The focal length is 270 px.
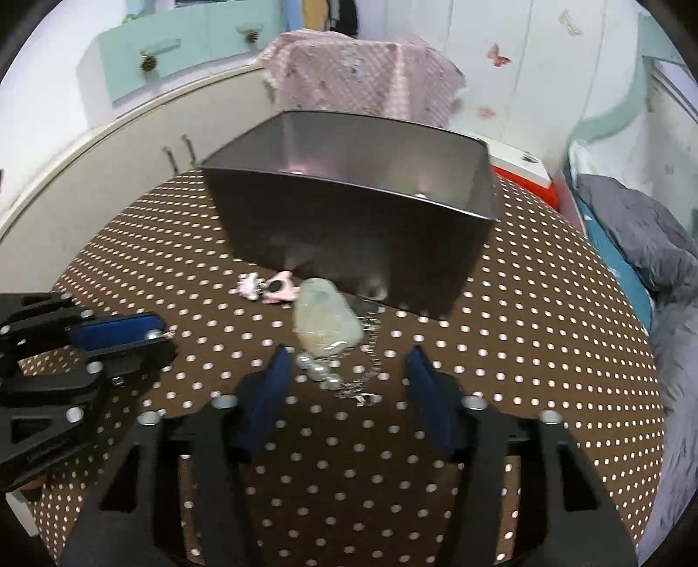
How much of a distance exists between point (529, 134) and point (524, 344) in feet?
4.869

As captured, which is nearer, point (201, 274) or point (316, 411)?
point (316, 411)

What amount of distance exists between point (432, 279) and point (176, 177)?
28.7 centimetres

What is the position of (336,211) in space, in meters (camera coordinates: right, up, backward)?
(-0.005, 0.030, -0.107)

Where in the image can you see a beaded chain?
[332,377]

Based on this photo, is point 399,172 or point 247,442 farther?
point 399,172

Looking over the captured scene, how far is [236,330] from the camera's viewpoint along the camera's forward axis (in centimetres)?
13.1

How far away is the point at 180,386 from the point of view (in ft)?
0.361

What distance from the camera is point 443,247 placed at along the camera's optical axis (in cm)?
10.0

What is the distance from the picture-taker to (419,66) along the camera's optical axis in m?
0.657

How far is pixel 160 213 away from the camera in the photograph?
19.8 cm

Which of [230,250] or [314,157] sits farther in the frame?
[314,157]

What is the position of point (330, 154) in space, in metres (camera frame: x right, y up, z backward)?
(-0.012, 0.096, -0.182)

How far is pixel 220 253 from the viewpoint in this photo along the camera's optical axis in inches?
6.51

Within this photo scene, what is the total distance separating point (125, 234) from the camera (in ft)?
0.602

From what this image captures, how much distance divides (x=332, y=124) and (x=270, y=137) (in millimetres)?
43

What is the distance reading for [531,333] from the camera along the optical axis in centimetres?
12.9

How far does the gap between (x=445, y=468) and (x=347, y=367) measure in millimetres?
66
